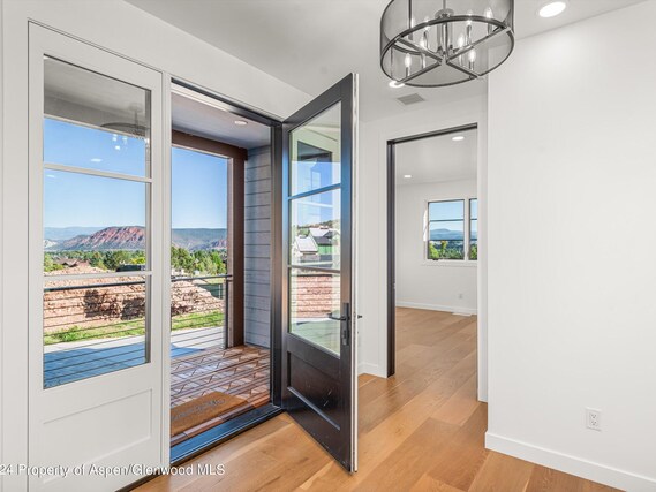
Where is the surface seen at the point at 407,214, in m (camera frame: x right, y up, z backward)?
(1.75, 0.68, -8.13)

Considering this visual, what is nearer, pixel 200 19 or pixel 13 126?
pixel 13 126

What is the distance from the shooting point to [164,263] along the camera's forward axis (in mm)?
2209

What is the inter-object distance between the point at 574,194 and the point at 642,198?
31 centimetres

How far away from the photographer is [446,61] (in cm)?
148

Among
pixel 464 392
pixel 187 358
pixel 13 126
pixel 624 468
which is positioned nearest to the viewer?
pixel 13 126

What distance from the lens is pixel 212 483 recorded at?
2.11m

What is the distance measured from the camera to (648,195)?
6.32ft

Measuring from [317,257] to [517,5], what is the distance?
6.17ft

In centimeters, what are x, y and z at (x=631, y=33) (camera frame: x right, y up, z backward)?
(165, 115, -197)

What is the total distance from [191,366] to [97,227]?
102 inches

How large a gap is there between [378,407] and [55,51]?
3115 mm

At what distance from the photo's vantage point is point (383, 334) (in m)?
3.81

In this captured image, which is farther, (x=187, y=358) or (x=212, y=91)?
(x=187, y=358)

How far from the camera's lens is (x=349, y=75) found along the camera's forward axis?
2.14 metres

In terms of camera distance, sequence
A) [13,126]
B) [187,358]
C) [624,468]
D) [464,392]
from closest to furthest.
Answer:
[13,126] → [624,468] → [464,392] → [187,358]

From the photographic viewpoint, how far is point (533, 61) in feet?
7.43

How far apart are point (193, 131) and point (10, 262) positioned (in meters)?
3.00

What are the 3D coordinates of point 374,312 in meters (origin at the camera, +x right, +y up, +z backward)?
(0.48, -0.69, -3.85)

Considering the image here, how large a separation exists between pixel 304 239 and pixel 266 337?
2435mm

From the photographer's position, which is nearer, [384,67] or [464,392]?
[384,67]

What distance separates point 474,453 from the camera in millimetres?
2373

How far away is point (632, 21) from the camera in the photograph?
6.44 feet
